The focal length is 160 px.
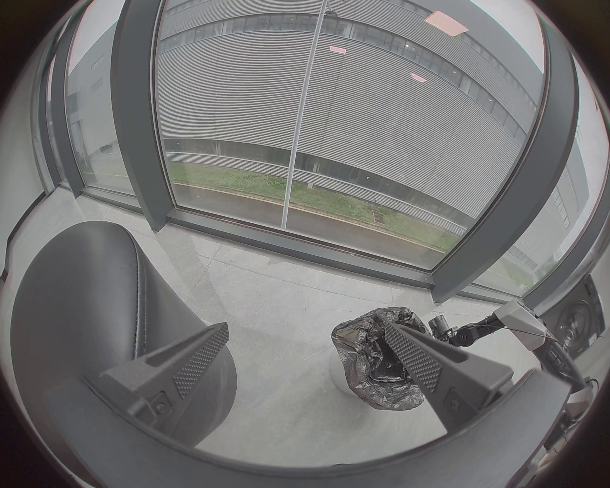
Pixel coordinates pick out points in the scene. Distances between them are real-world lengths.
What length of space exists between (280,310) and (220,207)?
1.752ft

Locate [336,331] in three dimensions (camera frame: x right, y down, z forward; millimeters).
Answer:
(71, 193, 338)

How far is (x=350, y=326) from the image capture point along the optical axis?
331mm

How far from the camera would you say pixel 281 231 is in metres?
0.742

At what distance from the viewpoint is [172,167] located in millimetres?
587

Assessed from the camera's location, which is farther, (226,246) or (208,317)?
(226,246)

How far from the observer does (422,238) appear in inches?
25.06

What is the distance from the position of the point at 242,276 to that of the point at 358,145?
0.614 meters

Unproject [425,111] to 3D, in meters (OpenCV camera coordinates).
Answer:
(0.352, -0.390, 0.330)

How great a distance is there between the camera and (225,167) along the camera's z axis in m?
0.570

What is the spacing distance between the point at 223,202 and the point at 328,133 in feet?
1.728

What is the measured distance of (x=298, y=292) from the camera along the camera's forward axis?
611mm

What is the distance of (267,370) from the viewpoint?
40.9cm

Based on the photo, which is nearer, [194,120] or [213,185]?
[194,120]

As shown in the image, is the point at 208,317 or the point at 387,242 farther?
the point at 387,242

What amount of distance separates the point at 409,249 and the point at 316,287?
467mm

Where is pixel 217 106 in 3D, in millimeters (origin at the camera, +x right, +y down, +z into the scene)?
(-297, -468, 410)

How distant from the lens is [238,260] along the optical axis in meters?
0.657

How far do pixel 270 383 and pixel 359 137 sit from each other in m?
0.776

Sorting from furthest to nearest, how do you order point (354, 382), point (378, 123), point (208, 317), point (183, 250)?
point (183, 250)
point (208, 317)
point (378, 123)
point (354, 382)

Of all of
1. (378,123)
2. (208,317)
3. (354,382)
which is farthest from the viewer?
(208,317)

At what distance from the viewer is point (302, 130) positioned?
0.450 metres

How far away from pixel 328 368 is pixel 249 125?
0.820 metres
